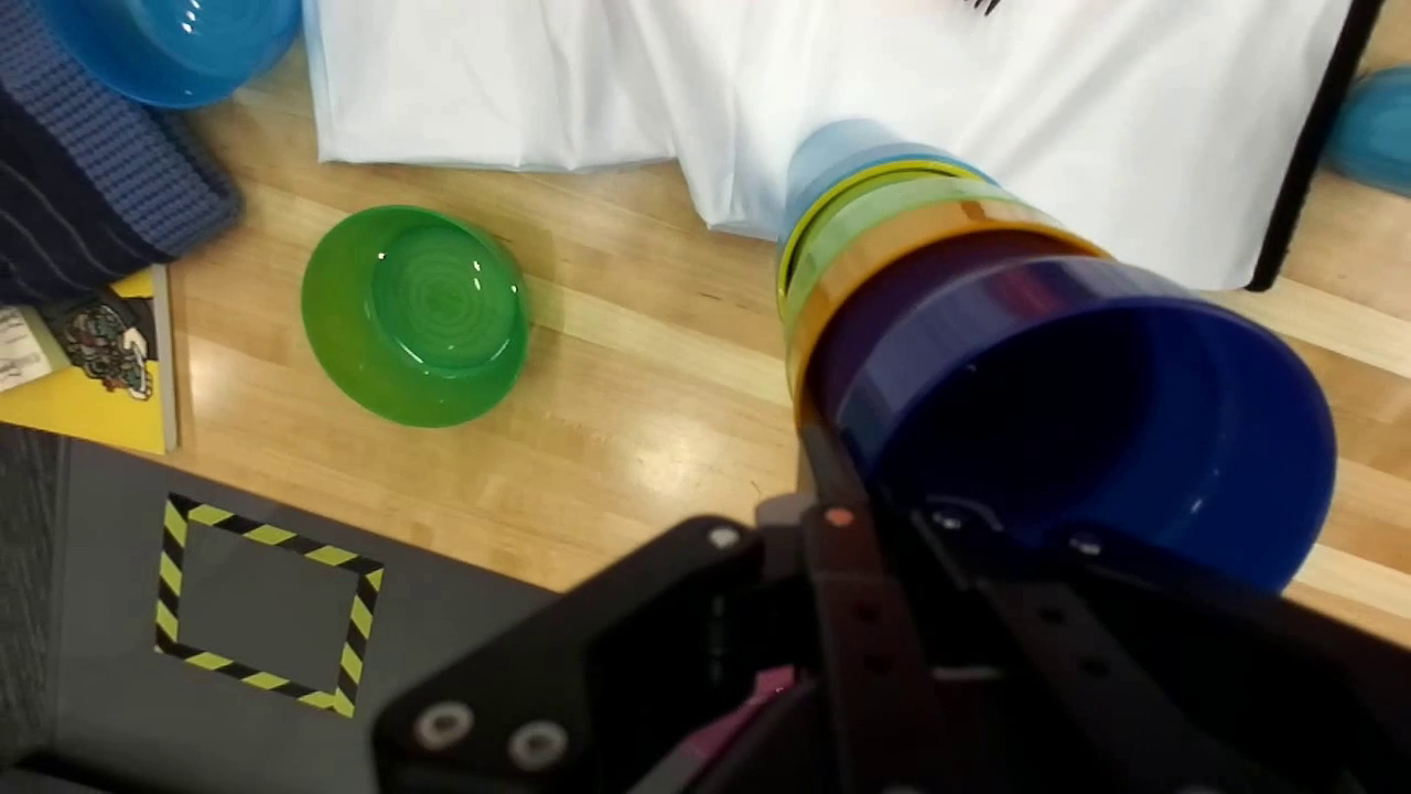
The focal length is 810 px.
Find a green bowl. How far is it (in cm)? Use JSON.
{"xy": [413, 285], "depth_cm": 45.7}
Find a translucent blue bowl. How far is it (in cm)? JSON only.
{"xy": [173, 51], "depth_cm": 41.8}
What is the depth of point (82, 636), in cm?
192.8
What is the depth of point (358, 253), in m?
0.434
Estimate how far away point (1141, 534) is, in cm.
19.1
